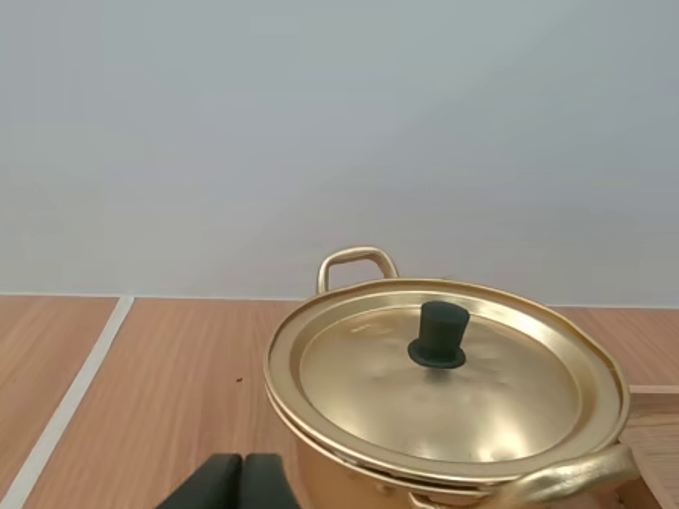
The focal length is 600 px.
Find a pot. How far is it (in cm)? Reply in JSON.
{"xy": [448, 409], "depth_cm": 25.6}
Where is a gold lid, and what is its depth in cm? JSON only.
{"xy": [536, 398], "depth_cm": 26.4}
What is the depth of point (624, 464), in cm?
20.0
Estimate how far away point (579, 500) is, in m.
0.309
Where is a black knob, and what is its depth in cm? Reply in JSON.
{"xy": [436, 348], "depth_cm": 27.4}
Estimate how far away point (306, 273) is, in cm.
48.7
